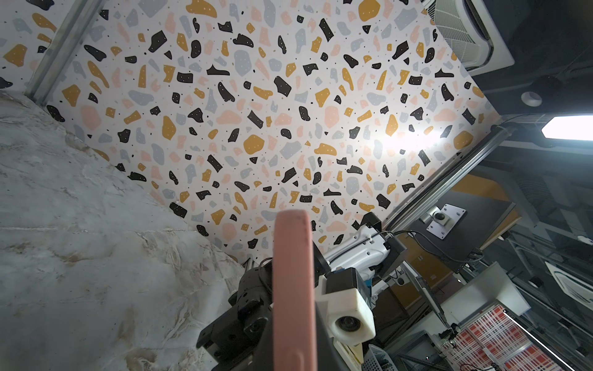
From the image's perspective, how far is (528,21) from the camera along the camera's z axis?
1728mm

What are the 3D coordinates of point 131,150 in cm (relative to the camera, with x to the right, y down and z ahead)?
(-48.5, -12.9, 62.7)

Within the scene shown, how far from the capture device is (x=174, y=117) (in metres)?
0.62

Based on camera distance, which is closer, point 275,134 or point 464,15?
point 275,134

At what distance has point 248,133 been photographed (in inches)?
25.82

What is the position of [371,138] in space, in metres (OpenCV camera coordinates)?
(0.268, -0.180, 0.701)

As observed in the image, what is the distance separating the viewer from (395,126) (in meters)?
0.70

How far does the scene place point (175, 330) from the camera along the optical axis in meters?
0.39

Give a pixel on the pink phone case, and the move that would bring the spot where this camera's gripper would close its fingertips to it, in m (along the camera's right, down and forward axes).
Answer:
(293, 289), offset (0.001, -0.022, -0.026)

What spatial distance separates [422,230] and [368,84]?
51.5cm

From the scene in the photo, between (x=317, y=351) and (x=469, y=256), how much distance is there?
691mm

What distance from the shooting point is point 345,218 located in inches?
29.95

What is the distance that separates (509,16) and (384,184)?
2.17 meters

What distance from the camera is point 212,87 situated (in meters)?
0.61

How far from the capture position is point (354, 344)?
16.8cm

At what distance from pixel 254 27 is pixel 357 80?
0.33m

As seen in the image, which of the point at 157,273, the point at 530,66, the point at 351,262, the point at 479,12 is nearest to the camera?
the point at 351,262
